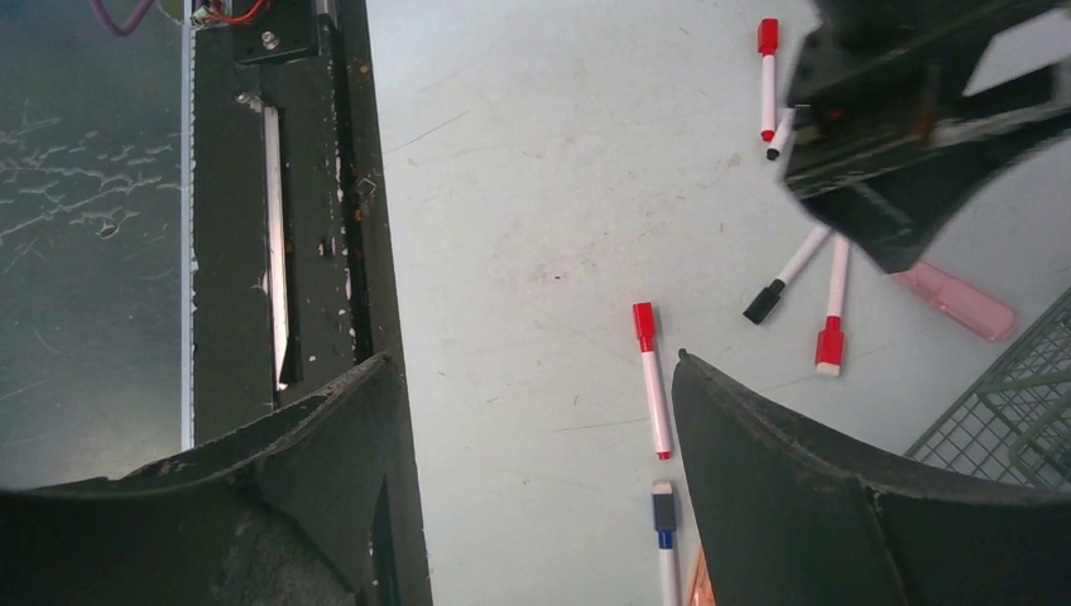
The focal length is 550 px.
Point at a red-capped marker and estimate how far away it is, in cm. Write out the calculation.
Position in the image: (640, 309)
Edges: (641, 304), (666, 458)
Size in pixels = √((666 − 641)² + (458 − 304)²) = 156 px
Actual size ≈ 10.3 cm
Depth = focal length × actual size / size in pixels = 550 × 10.3 / 156 = 36.3 cm
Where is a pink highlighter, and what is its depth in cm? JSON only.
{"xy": [954, 297], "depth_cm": 36.4}
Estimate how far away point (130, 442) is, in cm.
37.8
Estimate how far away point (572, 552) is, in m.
0.347
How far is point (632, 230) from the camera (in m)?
0.401
